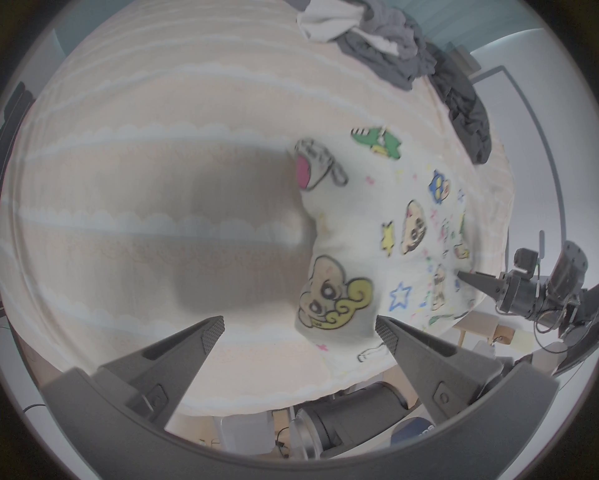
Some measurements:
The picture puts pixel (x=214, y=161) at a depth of 105 mm.
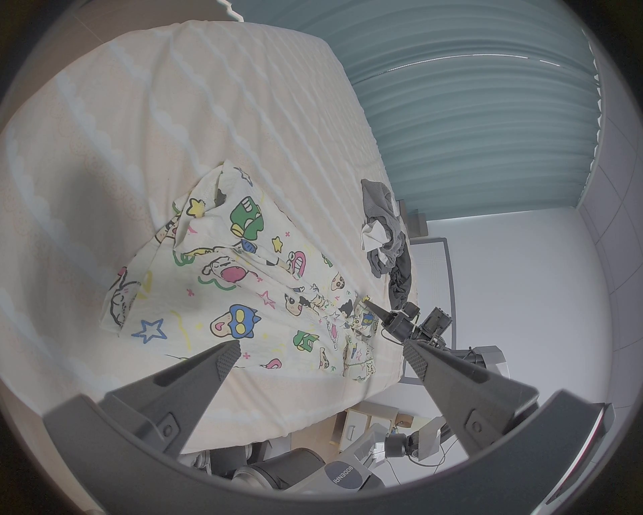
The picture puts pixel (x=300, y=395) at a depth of 244 mm.
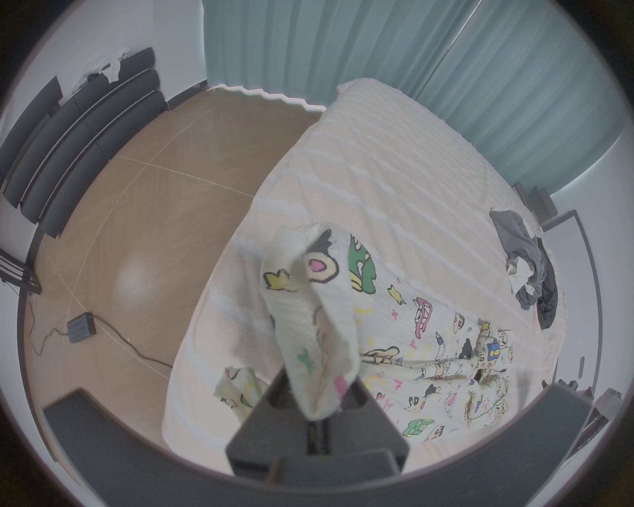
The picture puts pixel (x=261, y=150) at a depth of 843 mm.
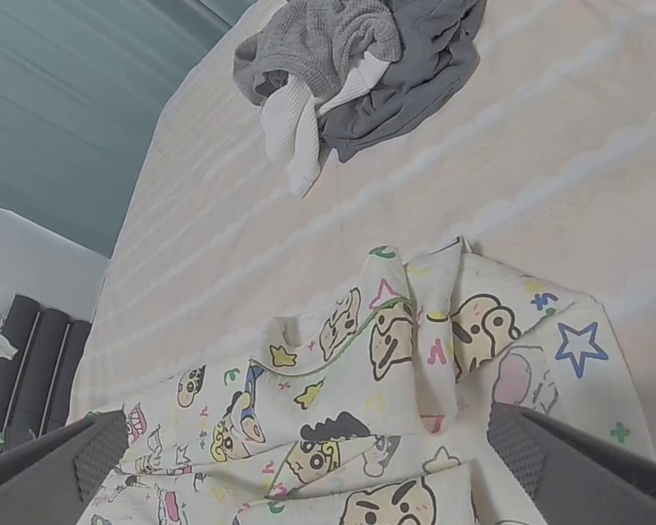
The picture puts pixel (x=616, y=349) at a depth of 152 mm.
